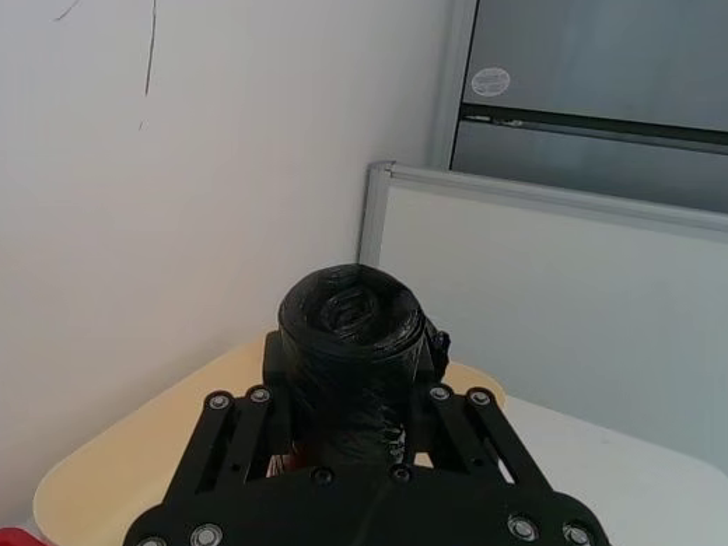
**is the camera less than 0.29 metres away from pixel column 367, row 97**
no

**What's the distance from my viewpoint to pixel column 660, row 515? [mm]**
561 millimetres

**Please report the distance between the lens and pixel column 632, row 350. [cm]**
76.9 centimetres

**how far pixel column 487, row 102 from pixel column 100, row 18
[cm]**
83.0 centimetres

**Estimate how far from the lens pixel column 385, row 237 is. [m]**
0.844 metres

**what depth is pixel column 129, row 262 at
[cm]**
41.6 centimetres

